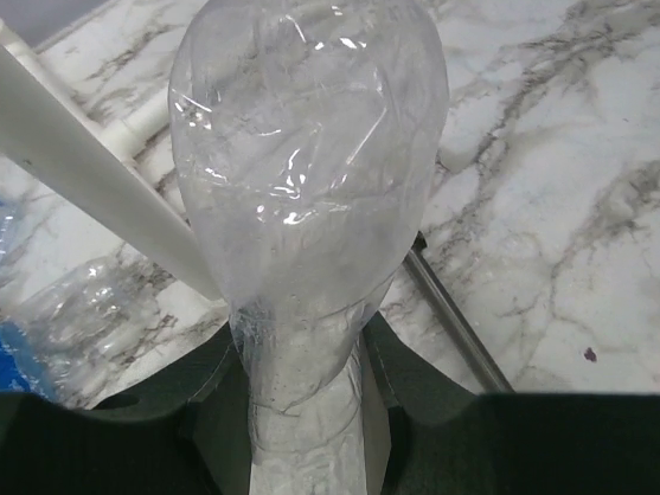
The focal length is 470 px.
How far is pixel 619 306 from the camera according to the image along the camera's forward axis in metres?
0.322

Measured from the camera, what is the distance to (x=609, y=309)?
1.057ft

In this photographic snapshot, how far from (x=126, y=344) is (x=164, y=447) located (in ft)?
1.118

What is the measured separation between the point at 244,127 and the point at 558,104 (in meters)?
0.364

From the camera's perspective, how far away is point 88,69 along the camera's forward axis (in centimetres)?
48.4

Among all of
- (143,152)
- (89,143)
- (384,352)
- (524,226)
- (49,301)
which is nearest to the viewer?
(384,352)

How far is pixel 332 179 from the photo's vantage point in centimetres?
10.6

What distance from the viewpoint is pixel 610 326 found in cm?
31.8

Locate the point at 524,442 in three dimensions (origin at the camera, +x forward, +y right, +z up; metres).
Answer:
(0.032, 0.014, -0.014)

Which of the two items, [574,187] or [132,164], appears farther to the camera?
[132,164]

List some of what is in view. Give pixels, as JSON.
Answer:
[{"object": "clear bottle", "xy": [305, 179]}]

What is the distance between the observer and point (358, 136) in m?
0.106

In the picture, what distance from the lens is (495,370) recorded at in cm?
29.6

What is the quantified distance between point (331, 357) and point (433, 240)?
9.92 inches

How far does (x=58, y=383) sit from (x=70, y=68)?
1.076 ft

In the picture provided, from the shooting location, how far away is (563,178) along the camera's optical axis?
36.2cm

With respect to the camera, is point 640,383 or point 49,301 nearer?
point 640,383

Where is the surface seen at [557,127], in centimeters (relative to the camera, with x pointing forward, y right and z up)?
(37.9, 18.6, 9.8)
